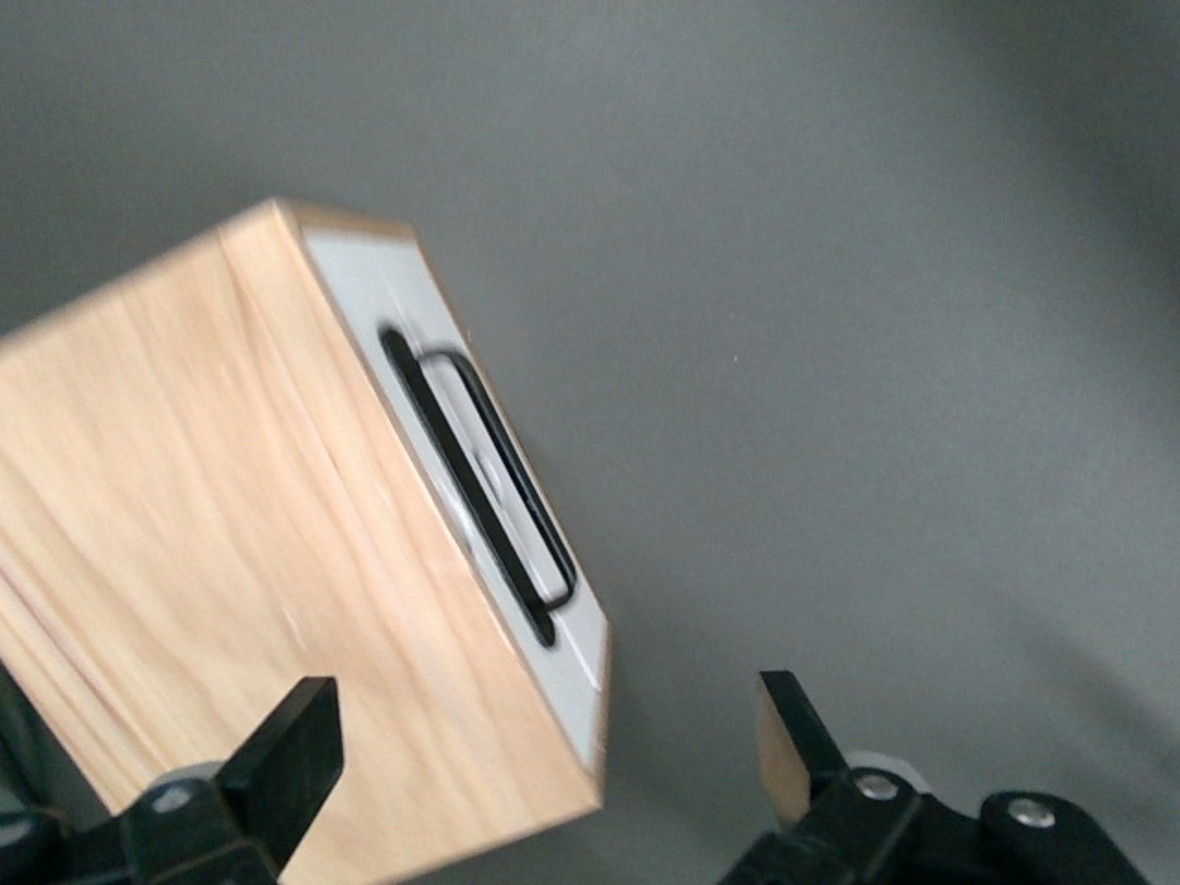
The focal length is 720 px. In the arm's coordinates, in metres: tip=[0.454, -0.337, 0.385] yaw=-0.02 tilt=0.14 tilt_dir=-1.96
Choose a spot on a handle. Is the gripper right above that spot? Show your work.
Handle: at (399, 354)
Spot straight below the gripper: (607, 419)
Gap right in the image ≈ -0.105 m
Gap up in the image ≈ 0.066 m
Image right, in the arm's axes = (cos(yaw), sin(yaw)) = (cos(-0.02), sin(-0.02)) = (1.000, -0.020)
Image up, in the arm's axes = (-sin(yaw), cos(yaw)) = (0.020, 1.000)
Move = gap right × image right + gap up × image up = -0.105 × (1.000, -0.020) + 0.066 × (0.020, 1.000) = (-0.104, 0.068) m
Goal = tip + move = (0.454, -0.337) + (-0.104, 0.068) = (0.350, -0.269) m
Distance to move = √((-0.104)² + 0.068²) = 0.124 m
Lined up (within 0.02 m)? 0.124 ≥ 0.02, so no
